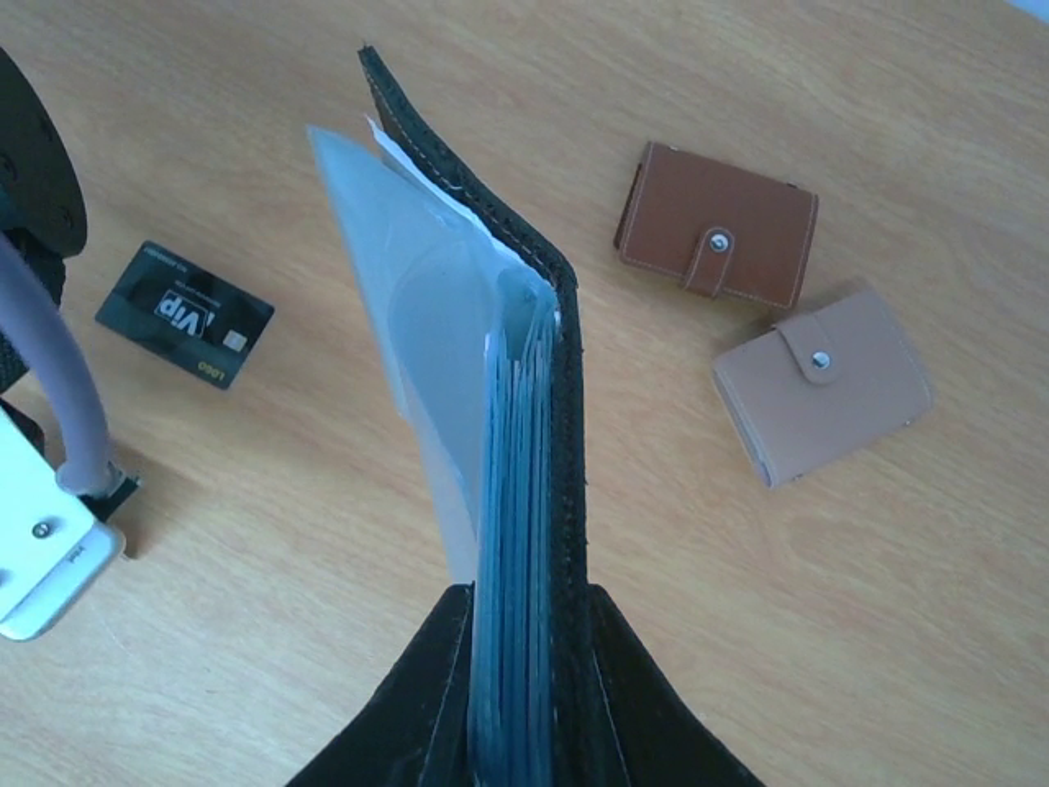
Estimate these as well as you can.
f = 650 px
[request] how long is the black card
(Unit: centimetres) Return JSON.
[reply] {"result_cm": 8.4}
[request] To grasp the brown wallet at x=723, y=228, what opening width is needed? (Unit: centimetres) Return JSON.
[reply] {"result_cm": 10.6}
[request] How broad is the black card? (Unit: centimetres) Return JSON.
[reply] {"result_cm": 5.3}
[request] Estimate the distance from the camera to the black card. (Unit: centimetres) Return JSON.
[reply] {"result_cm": 35.6}
